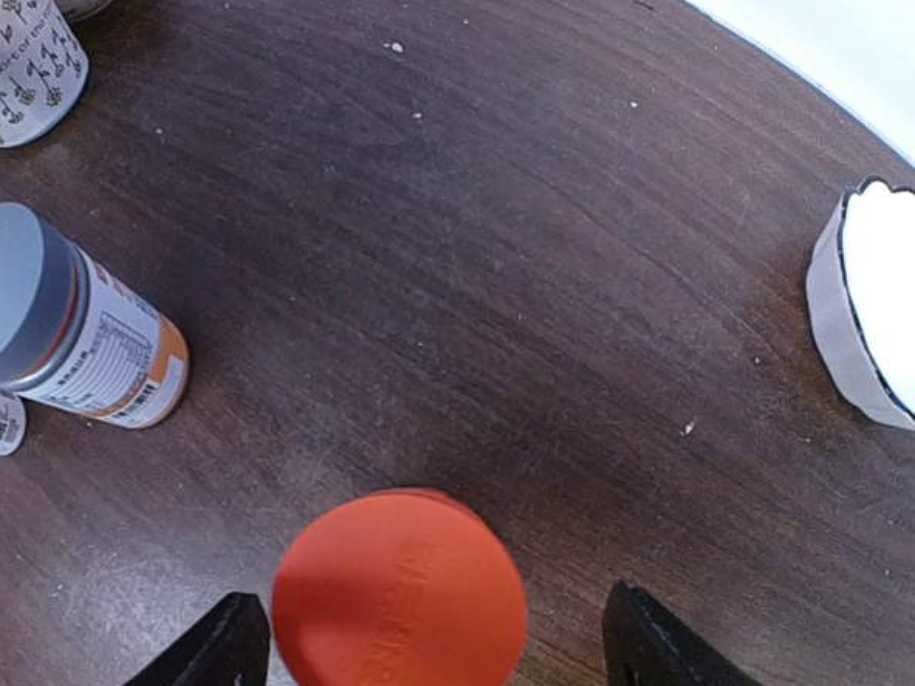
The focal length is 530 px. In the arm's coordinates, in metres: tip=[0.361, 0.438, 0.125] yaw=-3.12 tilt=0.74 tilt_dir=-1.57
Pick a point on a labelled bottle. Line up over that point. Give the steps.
Labelled bottle: pixel (28, 318)
Going straight down, the gripper lands at: (435, 622)
Offset right in the image ≈ -0.105 m
Offset up in the image ≈ 0.064 m
Image right, in the arm's axes = (cos(yaw), sin(yaw)) = (cos(-3.12), sin(-3.12)) = (-1.000, -0.022)
Image up, in the arm's axes = (-sin(yaw), cos(yaw)) = (0.022, -1.000)
Move = offset right * image right + offset up * image up = -0.105 * (-1.000, -0.022) + 0.064 * (0.022, -1.000) = (0.106, -0.062) m
New position = tip + move = (0.361, 0.438) + (0.106, -0.062) = (0.467, 0.376) m
Length of the move = sqrt(0.106^2 + (-0.062)^2) = 0.123 m
Lined up before moving (within 0.02 m)? 0.123 >= 0.02, so no
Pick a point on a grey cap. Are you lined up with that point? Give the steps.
Grey cap: pixel (2, 291)
Going straight down, the gripper lands at: (435, 622)
Offset right in the image ≈ -0.115 m
Offset up in the image ≈ 0.072 m
Image right, in the arm's axes = (cos(yaw), sin(yaw)) = (cos(-3.12), sin(-3.12)) = (-1.000, -0.022)
Image up, in the arm's axes = (-sin(yaw), cos(yaw)) = (0.022, -1.000)
Move = offset right * image right + offset up * image up = -0.115 * (-1.000, -0.022) + 0.072 * (0.022, -1.000) = (0.117, -0.069) m
New position = tip + move = (0.361, 0.438) + (0.117, -0.069) = (0.478, 0.369) m
Length of the move = sqrt(0.117^2 + (-0.069)^2) = 0.136 m
Lined up (within 0.02 m)? 0.136 >= 0.02, so no
